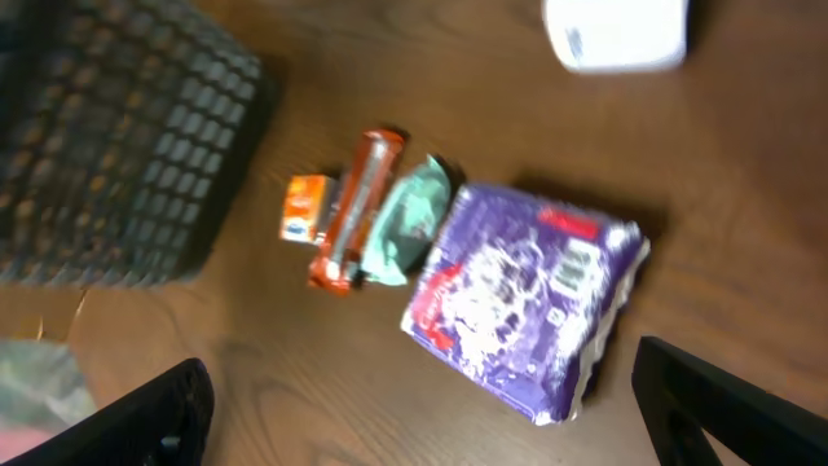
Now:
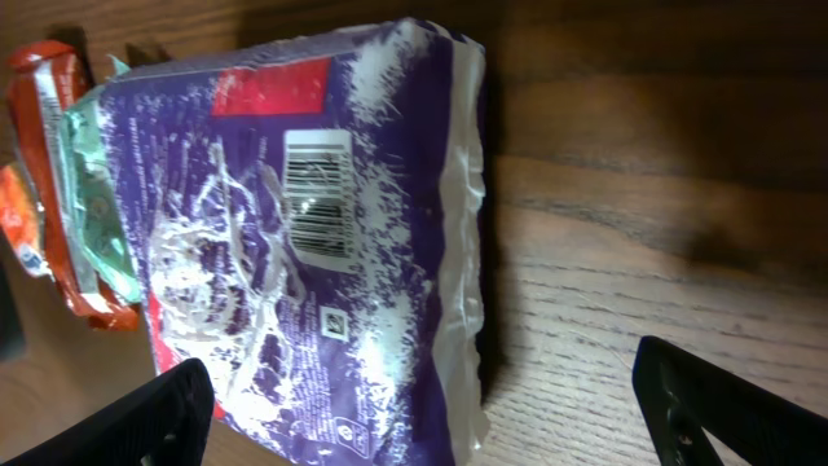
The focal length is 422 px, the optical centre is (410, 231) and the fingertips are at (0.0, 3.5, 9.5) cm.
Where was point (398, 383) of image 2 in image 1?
[571, 351]
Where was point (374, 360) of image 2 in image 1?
[566, 338]
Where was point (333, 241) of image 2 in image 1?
[573, 284]
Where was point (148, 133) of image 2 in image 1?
[490, 210]
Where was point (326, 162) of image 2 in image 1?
[585, 256]
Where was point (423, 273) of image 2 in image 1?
[600, 313]
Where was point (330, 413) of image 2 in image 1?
[529, 356]
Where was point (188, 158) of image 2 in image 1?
[513, 229]
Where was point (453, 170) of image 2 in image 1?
[622, 283]
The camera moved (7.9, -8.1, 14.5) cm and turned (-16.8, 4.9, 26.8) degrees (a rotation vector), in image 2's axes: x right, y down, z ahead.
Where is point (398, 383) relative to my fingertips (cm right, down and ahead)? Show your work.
Same point in image 1: (571, 351)
Lens distortion: small
Corrected for the turn = (571, 351) rotated by (16.8, -4.9, -26.8) degrees = (537, 154)
Parallax in y = 154 - 383 = -229 px
Pixels from centre = 154 - 231 = -77 px
Depth = (focal length * move down - pixels from centre * move ahead) / parallax = (422 * (-8.1) - (-77) * 14.5) / (-229) = (-3418.2 - (-1116.5)) / (-229) = -2301.7 / (-229) = 10.1 cm
Right of the camera = (x - centre x) * depth / focal length = (398 - 410) * 10.1 / 422 = -0.3 cm
Down from the camera = (y - centre y) * depth / focal length = (383 - 231) * 10.1 / 422 = 3.6 cm
Offset = (right, down, depth) - fingertips = (-0.3, 3.6, 10.1) - (0.0, 3.5, 9.5) = (-0.3, 0.1, 0.6) cm
Would the fingertips close on that exact spot? yes
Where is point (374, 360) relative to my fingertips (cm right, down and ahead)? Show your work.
Same point in image 1: (566, 338)
Lens distortion: small
Corrected for the turn = (566, 338) rotated by (16.8, -4.9, -26.8) degrees = (528, 145)
Parallax in y = 145 - 360 = -215 px
Pixels from centre = 145 - 231 = -86 px
Depth = (focal length * move down - pixels from centre * move ahead) / parallax = (422 * (-8.1) - (-86) * 14.5) / (-215) = (-3418.2 - (-1247)) / (-215) = -2171.2 / (-215) = 10.1 cm
Right of the camera = (x - centre x) * depth / focal length = (374 - 410) * 10.1 / 422 = -0.9 cm
Down from the camera = (y - centre y) * depth / focal length = (360 - 231) * 10.1 / 422 = 3.1 cm
Offset = (right, down, depth) - fingertips = (-0.9, 3.1, 10.1) - (0.0, 3.5, 9.5) = (-0.9, -0.4, 0.6) cm
Would the fingertips close on that exact spot? maybe
